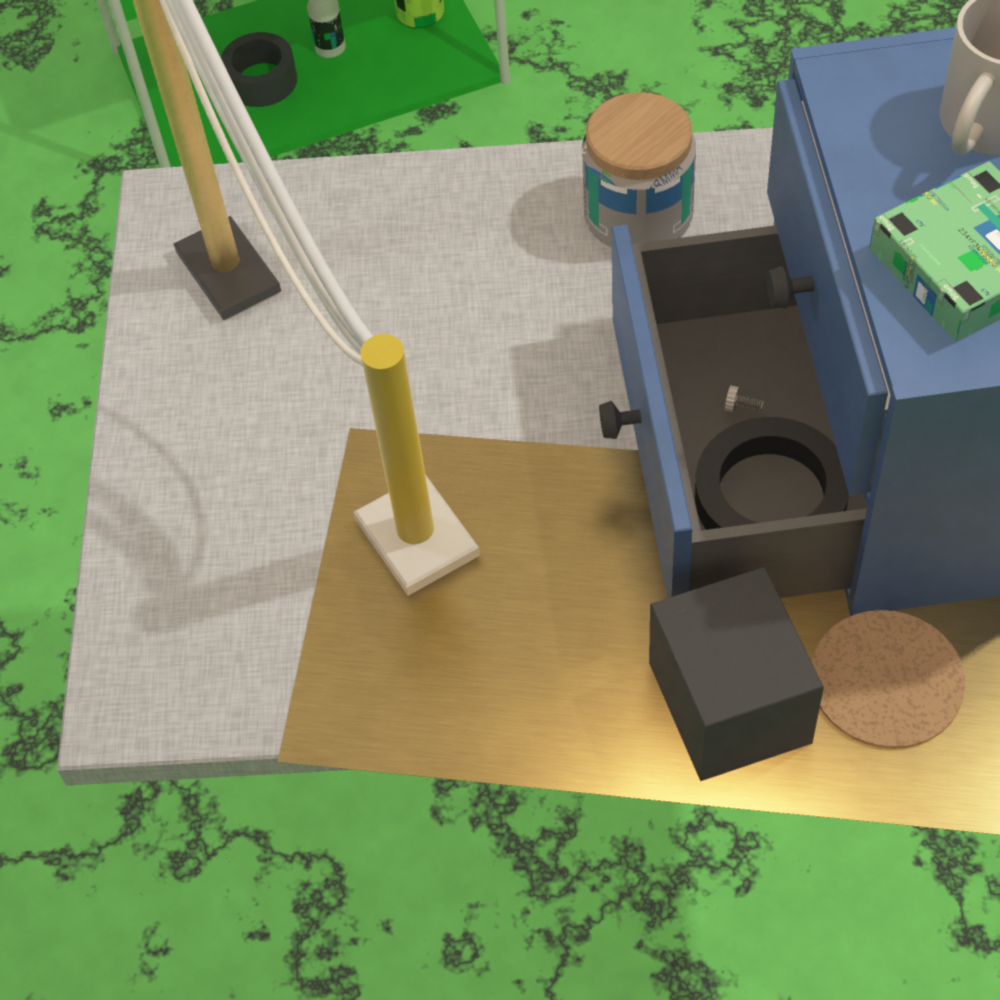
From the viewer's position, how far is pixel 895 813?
1.189 meters

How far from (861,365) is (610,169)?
0.374m

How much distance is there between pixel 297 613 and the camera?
4.262ft

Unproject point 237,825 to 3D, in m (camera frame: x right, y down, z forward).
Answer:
(-0.304, 0.377, 2.102)

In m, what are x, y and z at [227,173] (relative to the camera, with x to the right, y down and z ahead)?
(-0.231, -0.277, 1.536)

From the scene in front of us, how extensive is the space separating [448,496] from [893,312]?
0.391 meters

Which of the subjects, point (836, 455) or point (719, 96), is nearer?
point (836, 455)

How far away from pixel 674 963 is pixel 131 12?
138.6cm

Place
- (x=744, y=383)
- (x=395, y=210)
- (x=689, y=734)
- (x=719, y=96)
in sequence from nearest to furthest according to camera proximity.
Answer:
(x=689, y=734), (x=744, y=383), (x=395, y=210), (x=719, y=96)

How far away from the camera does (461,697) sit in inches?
49.37

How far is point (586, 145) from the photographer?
4.624 feet

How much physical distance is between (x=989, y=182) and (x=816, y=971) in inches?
44.07

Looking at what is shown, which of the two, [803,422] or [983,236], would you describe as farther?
[803,422]

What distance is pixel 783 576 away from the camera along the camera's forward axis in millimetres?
1245

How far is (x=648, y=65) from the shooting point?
2729mm

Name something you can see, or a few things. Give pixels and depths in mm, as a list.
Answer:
- bolt (740,401): 1346 mm

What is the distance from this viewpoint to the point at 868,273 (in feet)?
3.628

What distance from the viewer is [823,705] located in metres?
1.230
